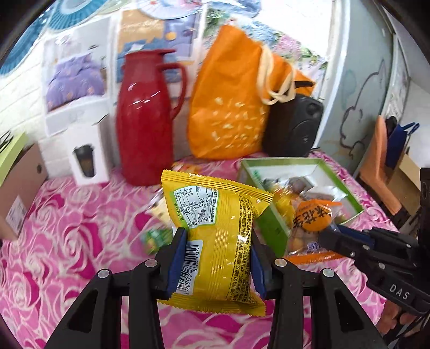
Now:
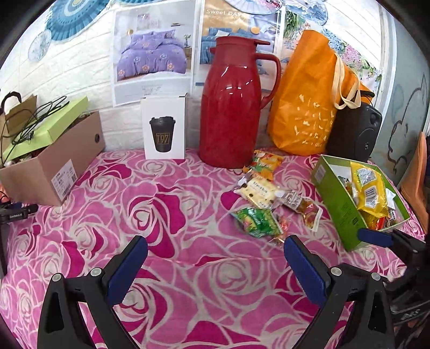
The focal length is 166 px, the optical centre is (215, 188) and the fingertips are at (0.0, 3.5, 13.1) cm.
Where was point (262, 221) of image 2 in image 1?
[164, 242]
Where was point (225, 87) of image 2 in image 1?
[132, 104]
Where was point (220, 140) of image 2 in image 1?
[135, 157]
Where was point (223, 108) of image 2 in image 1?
[133, 125]
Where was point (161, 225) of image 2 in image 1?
[85, 251]
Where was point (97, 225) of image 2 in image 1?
[43, 255]
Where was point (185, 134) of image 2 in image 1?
[106, 156]
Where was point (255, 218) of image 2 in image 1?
[159, 240]
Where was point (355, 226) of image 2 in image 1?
[280, 235]
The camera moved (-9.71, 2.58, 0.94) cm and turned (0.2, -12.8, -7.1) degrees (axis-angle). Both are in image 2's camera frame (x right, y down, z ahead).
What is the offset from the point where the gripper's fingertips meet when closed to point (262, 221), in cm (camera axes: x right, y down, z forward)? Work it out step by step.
Match in image 1: (164, 242)
Lens distortion: too large to triangulate
Estimated depth ≈ 22.6 cm
Right of the camera ≈ 6.6 cm
Down from the camera ≈ 4.7 cm
From the fingertips = (right, down, depth) - fingertips = (6.6, 4.7, 22.6) - (0.0, 3.5, 13.1) = (6.6, 1.2, 9.5) cm
Is that point where the fingertips would close? no
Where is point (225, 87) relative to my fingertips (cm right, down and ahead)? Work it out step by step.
Match in image 1: (132, 104)
Lens distortion: too large to triangulate
Estimated depth ≈ 27.3 cm
Right of the camera ≈ 1.7 cm
Down from the camera ≈ -19.1 cm
From the fingertips = (right, down, depth) - fingertips = (1.7, -19.1, 27.3) - (0.0, 3.5, 13.1) = (1.7, -22.6, 14.2) cm
Is that point where the fingertips would close? no
